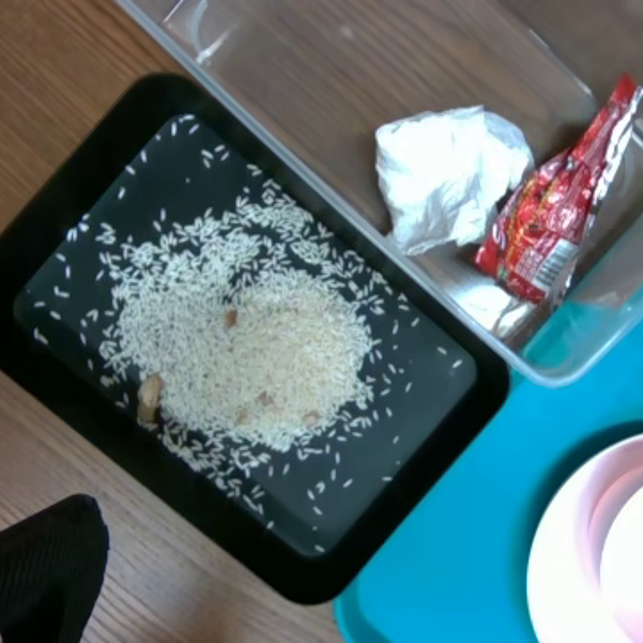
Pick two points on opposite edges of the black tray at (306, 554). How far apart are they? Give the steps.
Real span ~ 27.6 cm
Edge pixels: (48, 184), (414, 504)
Apparent span = sqrt((414 - 48)**2 + (504 - 184)**2) = 486 px
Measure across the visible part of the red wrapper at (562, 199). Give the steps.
Real span ~ 13.4 cm
Edge pixels: (509, 292), (631, 80)
Apparent span = sqrt((631 - 509)**2 + (292 - 80)**2) = 245 px
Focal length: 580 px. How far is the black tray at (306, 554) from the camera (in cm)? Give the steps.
Distance = focal length * real span / apparent span = 580 * 27.6 / 486 = 32.9 cm
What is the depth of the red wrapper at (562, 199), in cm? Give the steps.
Distance = focal length * real span / apparent span = 580 * 13.4 / 245 = 31.7 cm
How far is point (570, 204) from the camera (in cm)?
31.6
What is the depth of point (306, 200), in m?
0.354
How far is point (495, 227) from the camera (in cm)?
33.3
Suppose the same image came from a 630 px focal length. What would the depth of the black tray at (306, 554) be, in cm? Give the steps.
Distance = focal length * real span / apparent span = 630 * 27.6 / 486 = 35.8 cm
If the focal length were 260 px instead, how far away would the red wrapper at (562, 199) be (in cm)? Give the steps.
Distance = focal length * real span / apparent span = 260 * 13.4 / 245 = 14.2 cm
